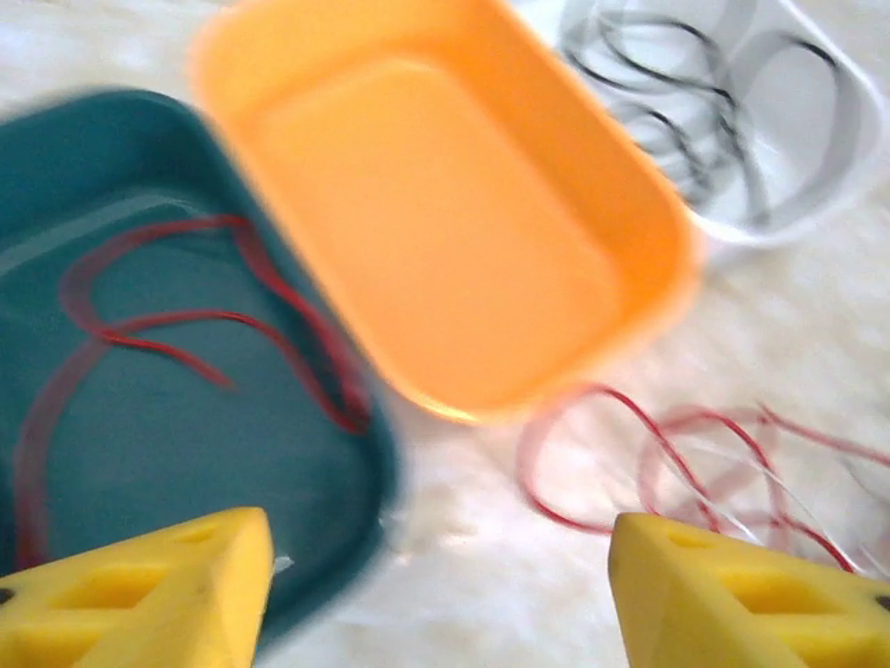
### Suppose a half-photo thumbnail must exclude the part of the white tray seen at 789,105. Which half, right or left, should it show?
left

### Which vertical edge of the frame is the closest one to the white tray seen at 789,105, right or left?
right

